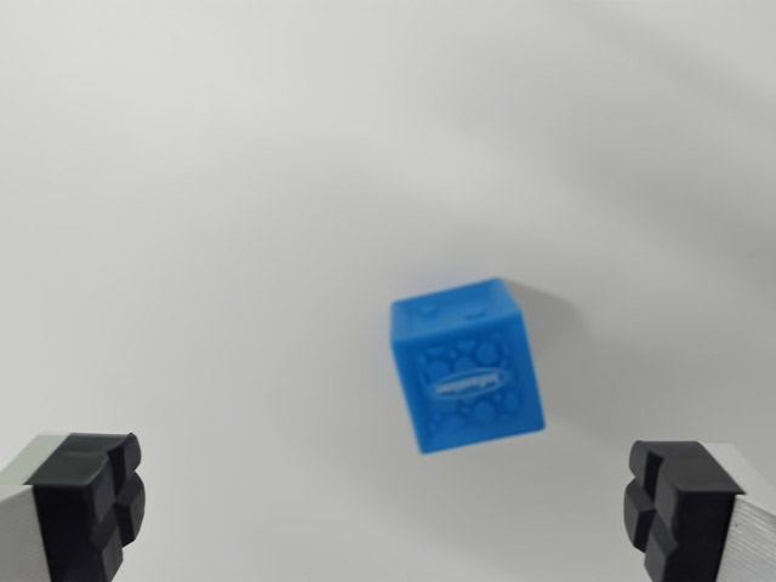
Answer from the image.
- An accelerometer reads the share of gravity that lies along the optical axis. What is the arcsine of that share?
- 73°
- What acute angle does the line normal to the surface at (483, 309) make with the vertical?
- 90°
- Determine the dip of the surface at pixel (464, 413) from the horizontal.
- 4°
